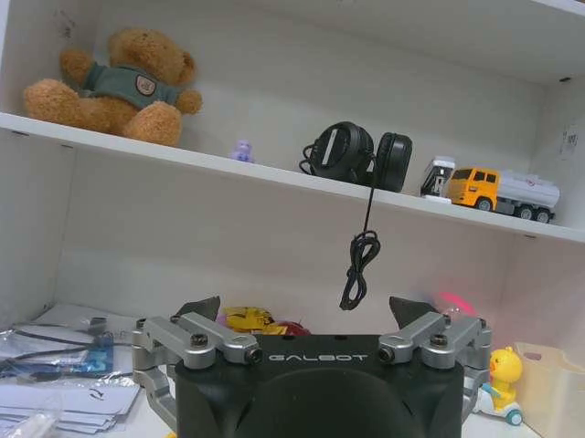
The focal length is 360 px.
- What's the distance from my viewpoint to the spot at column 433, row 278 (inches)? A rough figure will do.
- approximately 32 in
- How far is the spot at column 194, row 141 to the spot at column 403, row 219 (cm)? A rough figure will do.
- approximately 47 cm
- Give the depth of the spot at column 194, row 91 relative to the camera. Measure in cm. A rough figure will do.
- approximately 61 cm
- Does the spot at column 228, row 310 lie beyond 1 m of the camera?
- no
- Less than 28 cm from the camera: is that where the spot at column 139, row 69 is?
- no
